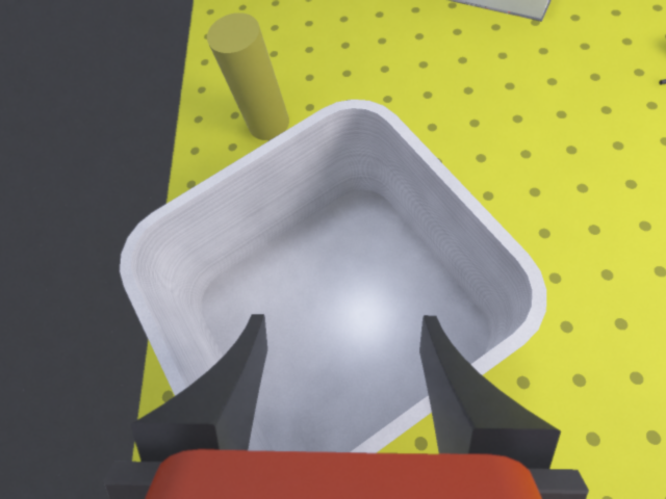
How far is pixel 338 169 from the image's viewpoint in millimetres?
264

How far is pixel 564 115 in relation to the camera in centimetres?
29.9

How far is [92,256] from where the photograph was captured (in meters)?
1.220

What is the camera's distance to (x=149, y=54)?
1498mm

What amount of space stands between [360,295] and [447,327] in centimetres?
5.4

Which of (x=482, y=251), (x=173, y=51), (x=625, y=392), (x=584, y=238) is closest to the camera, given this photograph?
(x=482, y=251)

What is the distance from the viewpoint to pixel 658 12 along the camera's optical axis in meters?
0.323

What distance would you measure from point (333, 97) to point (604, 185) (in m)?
0.194

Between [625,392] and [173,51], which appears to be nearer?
[625,392]

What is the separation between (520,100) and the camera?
0.308m

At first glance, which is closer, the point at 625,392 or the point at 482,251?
the point at 482,251

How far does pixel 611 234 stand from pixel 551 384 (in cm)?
10.0

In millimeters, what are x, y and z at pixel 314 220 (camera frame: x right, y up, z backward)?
(-12, 19, -288)

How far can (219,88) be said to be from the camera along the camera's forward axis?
1.137 ft

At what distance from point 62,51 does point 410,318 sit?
1.809m

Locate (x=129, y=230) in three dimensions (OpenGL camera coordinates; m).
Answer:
(-0.578, 0.054, -1.238)

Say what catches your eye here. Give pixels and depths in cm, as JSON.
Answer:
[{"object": "cylinder", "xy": [249, 74], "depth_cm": 26.3}, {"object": "bin", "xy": [331, 278], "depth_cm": 27.2}]

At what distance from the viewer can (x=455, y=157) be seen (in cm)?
29.7
